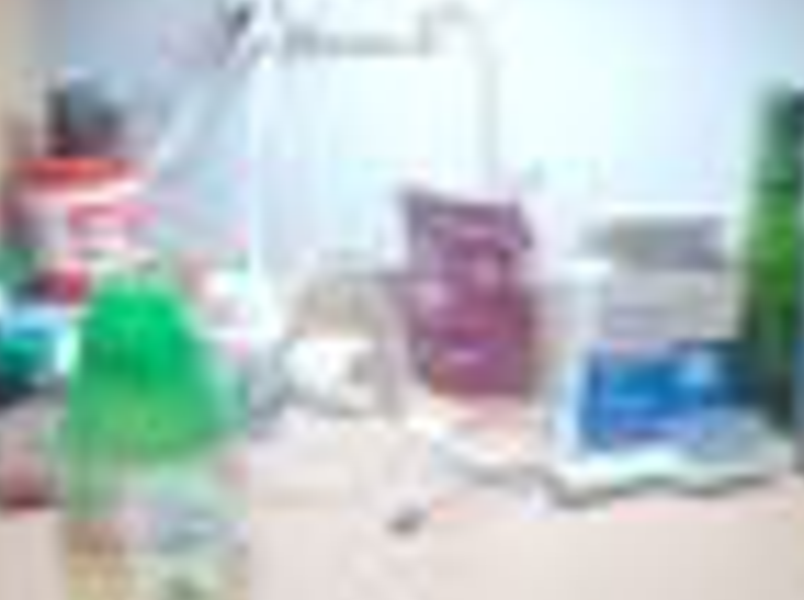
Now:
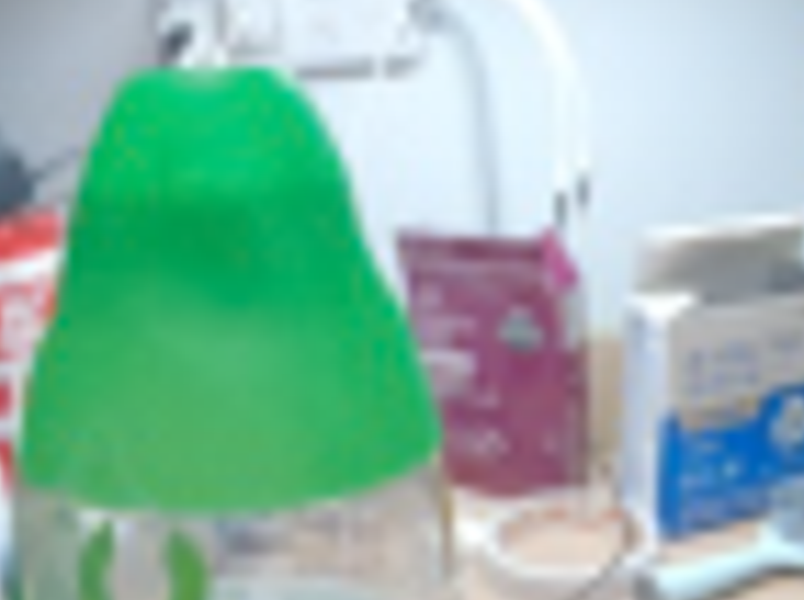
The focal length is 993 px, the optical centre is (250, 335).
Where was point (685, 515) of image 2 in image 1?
[603, 428]
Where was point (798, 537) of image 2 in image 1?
[685, 459]
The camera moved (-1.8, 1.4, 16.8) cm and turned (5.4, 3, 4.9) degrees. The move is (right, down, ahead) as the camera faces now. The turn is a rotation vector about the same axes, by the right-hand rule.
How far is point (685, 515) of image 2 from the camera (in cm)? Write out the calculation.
Same point in image 1: (603, 428)
Lens distortion: too large to triangulate
Estimated depth ~ 48.5 cm
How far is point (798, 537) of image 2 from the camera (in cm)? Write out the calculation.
Same point in image 1: (685, 459)
Lens distortion: too large to triangulate
Estimated depth ~ 44.2 cm
